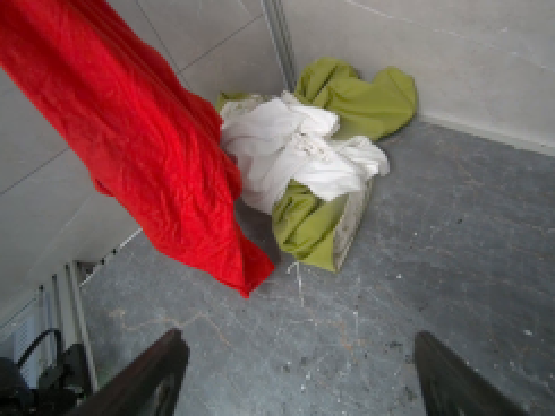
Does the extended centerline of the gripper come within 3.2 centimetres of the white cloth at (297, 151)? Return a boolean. true
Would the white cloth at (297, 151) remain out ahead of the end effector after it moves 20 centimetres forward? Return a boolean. true
